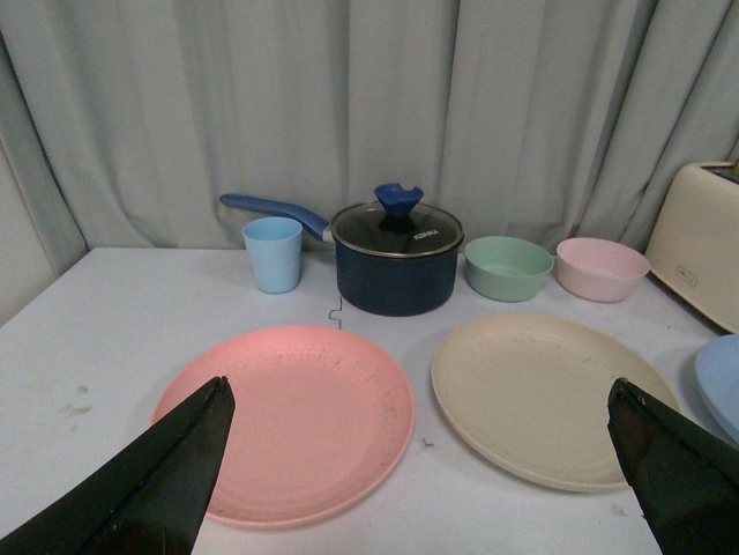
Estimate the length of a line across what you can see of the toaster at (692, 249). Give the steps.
Physical span ≈ 18.5 cm
Opposite edges: (692, 164), (692, 305)
Span in pixels = 305 − 164 = 141 px
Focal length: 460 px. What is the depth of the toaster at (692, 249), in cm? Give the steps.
Distance from the camera = focal length × physical span / span in pixels = 460 × 18.5 / 141 = 60.4 cm
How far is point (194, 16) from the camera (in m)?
0.521
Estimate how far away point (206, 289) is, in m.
0.618
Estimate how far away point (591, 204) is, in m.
0.666
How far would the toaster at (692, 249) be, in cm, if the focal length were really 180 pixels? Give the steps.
Distance from the camera = focal length × physical span / span in pixels = 180 × 18.5 / 141 = 23.6 cm
